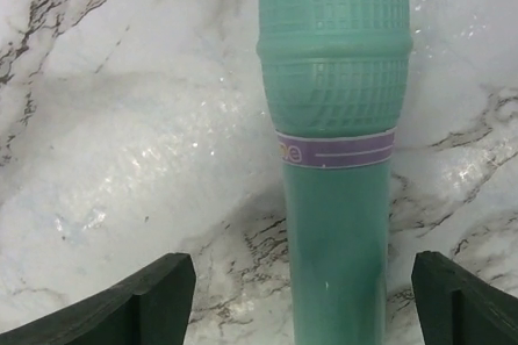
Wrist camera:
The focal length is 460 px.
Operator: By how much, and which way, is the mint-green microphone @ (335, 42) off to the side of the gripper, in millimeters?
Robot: right by 10mm
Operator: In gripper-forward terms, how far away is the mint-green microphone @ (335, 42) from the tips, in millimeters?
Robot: approximately 25mm
